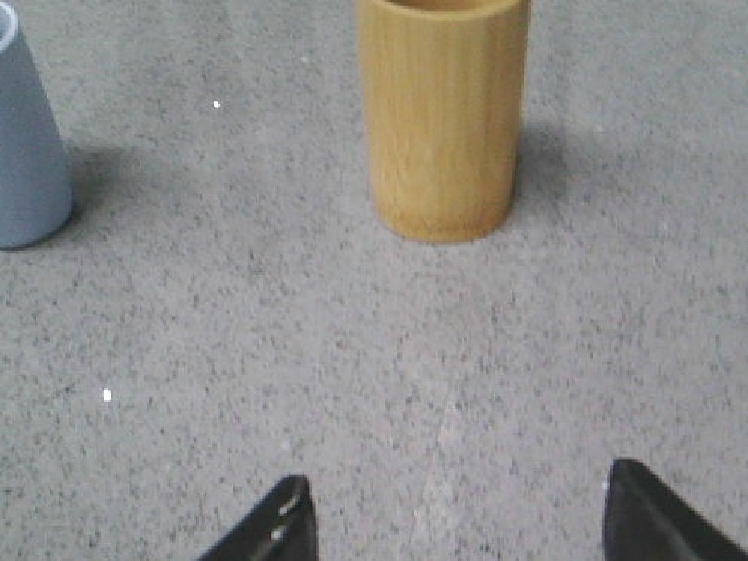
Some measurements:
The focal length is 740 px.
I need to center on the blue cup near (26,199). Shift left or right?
The answer is left.
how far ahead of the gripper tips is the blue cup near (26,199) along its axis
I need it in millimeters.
262 millimeters in the pointing direction.
